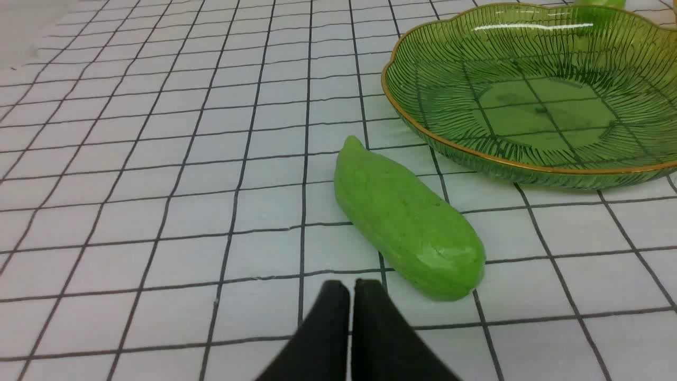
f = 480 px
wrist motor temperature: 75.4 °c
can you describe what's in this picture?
a green vegetable-like object lies next to a see-through green dish on a white surface with a dark grid, with the dark gripper tip at the bottom edge.
Estimate, in the real 3D scene, the distance from the green plate at (423, 134) to pixel (112, 286). Report lengths in mm.
211
What's the camera's distance to pixel (472, 193) in mm?
315
Depth to the green plate at (423, 134), please. Report lengths in mm.
314
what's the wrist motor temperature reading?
75.4 °c
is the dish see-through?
yes, it is
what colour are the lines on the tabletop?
the lines are black.
